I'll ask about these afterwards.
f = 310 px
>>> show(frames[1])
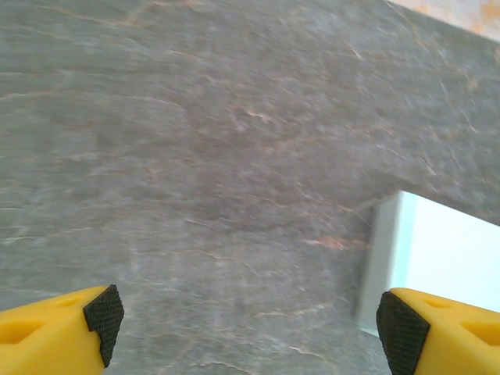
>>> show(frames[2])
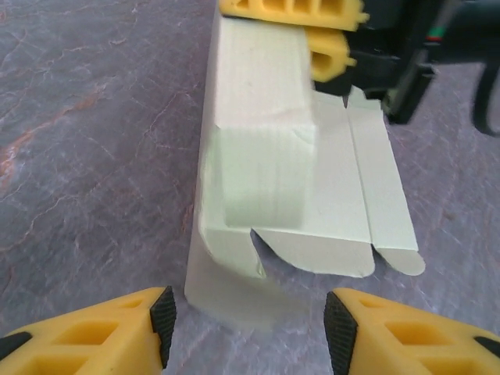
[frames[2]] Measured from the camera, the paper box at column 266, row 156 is 108 millimetres away.
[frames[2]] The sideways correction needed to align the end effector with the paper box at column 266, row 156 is 5 millimetres right.
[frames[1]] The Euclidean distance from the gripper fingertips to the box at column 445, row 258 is 183 millimetres.
